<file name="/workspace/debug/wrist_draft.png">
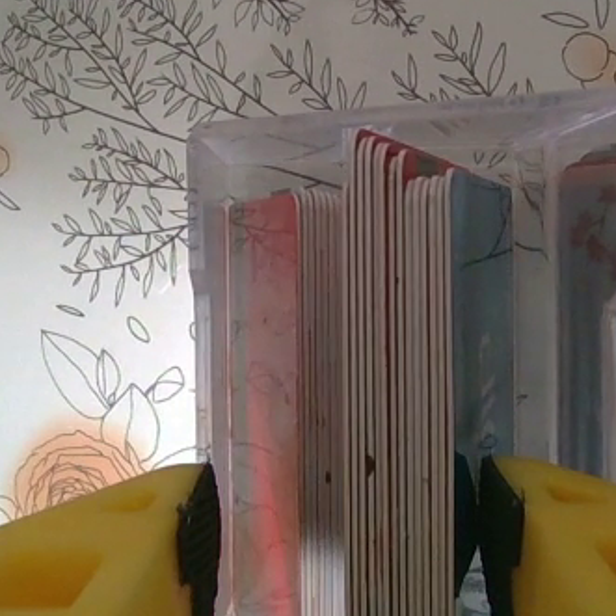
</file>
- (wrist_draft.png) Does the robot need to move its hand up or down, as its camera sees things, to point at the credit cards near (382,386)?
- up
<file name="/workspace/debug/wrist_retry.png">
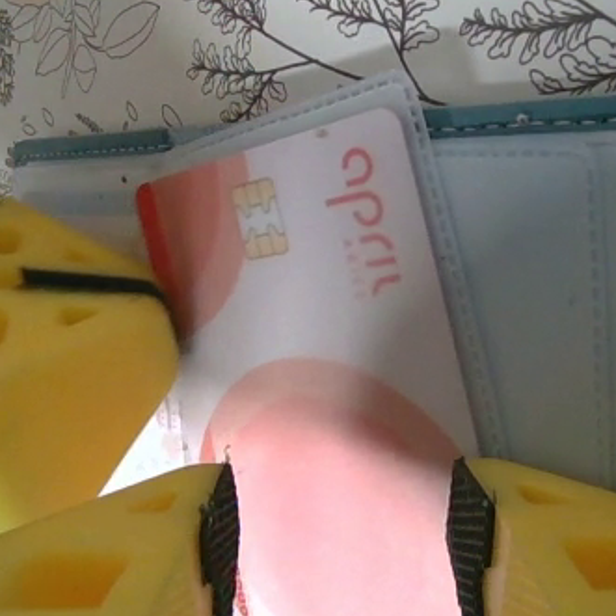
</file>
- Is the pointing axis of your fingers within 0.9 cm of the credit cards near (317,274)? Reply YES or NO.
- NO
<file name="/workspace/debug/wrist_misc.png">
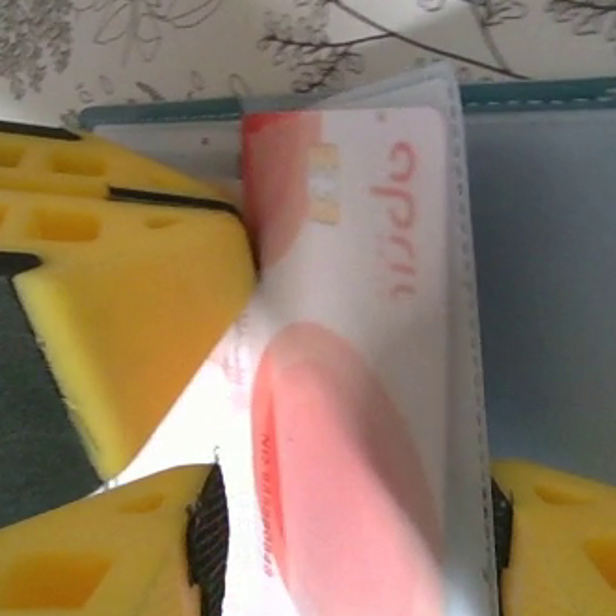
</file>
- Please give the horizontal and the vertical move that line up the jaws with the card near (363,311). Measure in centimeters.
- right by 0.2 cm, up by 1.6 cm
